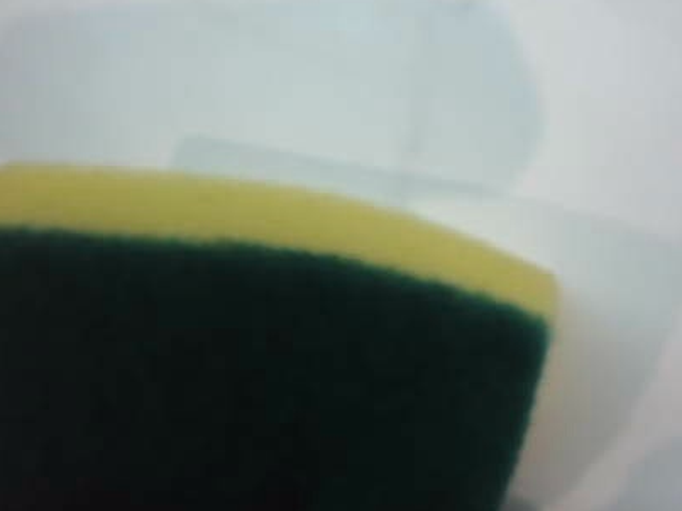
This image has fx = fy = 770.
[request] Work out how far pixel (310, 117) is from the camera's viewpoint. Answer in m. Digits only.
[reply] 0.108
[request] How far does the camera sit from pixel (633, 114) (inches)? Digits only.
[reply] 3.6
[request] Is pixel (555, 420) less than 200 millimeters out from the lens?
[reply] yep
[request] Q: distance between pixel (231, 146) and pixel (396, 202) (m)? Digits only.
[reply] 0.027
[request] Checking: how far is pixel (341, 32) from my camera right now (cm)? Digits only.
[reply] 10.6
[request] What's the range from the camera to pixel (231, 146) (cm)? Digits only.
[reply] 11.2
